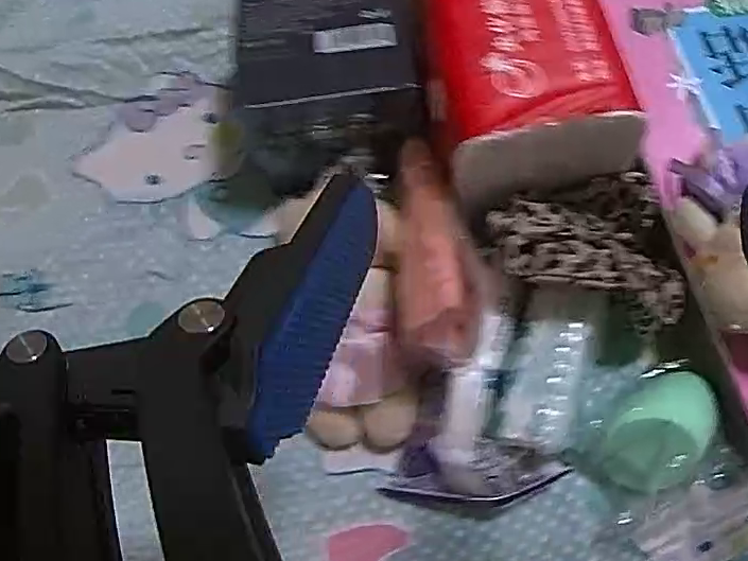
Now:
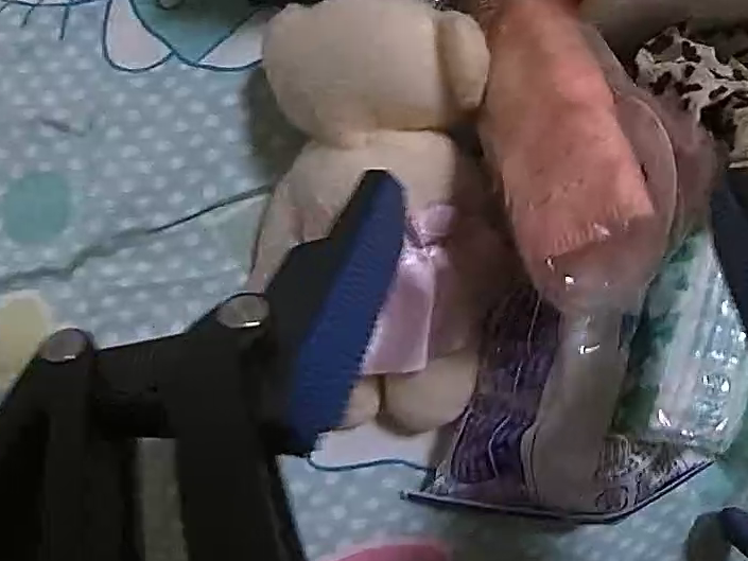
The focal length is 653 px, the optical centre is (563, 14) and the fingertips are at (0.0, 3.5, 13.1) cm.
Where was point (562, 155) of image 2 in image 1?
[422, 280]
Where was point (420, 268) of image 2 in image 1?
[371, 344]
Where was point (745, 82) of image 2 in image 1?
[567, 224]
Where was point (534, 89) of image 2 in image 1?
[415, 243]
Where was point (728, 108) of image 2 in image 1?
[538, 244]
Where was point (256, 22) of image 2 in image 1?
[272, 208]
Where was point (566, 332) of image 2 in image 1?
[449, 381]
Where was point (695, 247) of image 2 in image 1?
[531, 329]
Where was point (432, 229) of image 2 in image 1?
[377, 322]
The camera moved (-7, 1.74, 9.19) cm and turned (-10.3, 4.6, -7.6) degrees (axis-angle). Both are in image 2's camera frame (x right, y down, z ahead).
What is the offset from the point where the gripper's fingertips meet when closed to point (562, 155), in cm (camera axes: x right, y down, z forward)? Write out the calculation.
Same point in image 1: (422, 280)
Lens distortion: too large to triangulate
Depth by eye ≈ 10.9 cm
Right of the camera = (x - centre x) * depth / focal length = (562 - 563) * 10.9 / 653 = 0.0 cm
Down from the camera = (y - centre y) * depth / focal length = (155 - 14) * 10.9 / 653 = 2.4 cm
From the fingertips = (right, down, depth) - fingertips = (0.0, 2.4, 10.9) - (0.0, 3.5, 13.1) = (0.0, -1.1, -2.2) cm
Between the fingers? maybe
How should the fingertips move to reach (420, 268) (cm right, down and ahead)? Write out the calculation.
Same point in image 1: (371, 344)
Lens distortion: too large to triangulate
Depth by eye ≈ 12.5 cm
Right of the camera ≈ -2.9 cm
Down from the camera ≈ 5.2 cm
From the fingertips = (right, down, depth) - fingertips = (-2.9, 5.2, 12.5) - (0.0, 3.5, 13.1) = (-2.9, 1.7, -0.6) cm
Between the fingers? maybe
